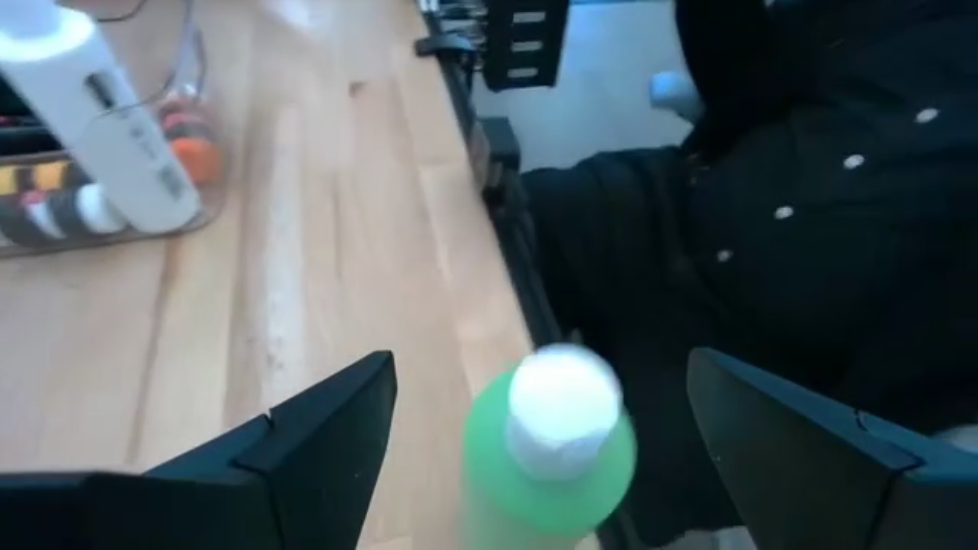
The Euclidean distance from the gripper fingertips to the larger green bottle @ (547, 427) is 3.6 centimetres.
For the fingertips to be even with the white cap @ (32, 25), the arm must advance 16.9 centimetres.
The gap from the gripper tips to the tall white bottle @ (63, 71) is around 29.5 centimetres.
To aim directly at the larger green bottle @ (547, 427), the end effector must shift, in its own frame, down.
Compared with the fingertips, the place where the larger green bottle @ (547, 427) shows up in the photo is lower.
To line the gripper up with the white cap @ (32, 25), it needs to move 23.4 centimetres to the left.
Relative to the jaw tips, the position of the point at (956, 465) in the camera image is lower.
